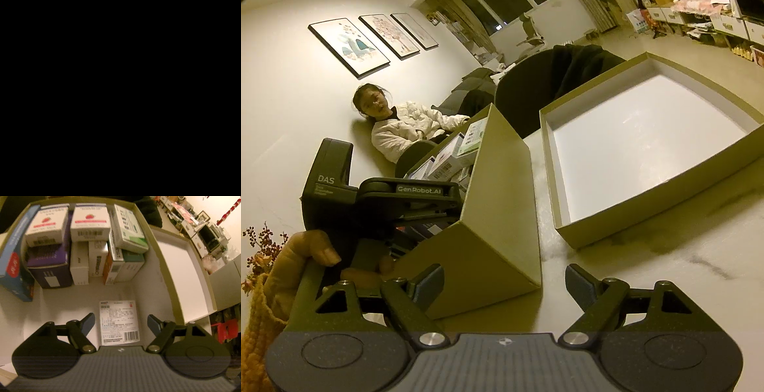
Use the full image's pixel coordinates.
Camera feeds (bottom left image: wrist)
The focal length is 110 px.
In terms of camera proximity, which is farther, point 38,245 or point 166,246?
point 166,246

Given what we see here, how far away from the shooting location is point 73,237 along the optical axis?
138 millimetres

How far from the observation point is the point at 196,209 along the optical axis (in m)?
1.59

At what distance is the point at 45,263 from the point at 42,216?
0.08 m

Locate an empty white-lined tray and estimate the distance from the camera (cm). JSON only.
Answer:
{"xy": [188, 274], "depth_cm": 33.5}

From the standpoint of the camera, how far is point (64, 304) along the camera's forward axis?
182 millimetres

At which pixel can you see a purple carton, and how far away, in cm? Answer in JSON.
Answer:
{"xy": [49, 266], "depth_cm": 12.6}

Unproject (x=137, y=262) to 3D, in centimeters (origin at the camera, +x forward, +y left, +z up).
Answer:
(17.5, -2.6, 4.3)

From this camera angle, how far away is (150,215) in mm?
531

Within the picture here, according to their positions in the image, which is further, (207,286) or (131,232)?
(207,286)

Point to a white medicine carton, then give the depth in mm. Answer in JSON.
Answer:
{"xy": [119, 323], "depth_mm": 195}

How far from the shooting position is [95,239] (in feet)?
0.50

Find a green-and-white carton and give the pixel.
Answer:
[129,227]

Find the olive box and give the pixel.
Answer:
(161,259)

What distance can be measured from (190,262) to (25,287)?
1.626 feet

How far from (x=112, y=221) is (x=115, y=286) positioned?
0.419 ft

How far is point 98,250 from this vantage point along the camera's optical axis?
156 millimetres

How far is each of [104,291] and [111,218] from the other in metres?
0.15

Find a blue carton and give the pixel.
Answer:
(13, 262)

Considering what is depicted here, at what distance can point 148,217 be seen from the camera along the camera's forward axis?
536mm

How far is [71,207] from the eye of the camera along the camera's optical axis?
16.5 centimetres

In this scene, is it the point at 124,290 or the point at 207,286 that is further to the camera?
the point at 207,286

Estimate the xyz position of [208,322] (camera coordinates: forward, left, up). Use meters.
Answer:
(0.293, -0.304, -0.113)
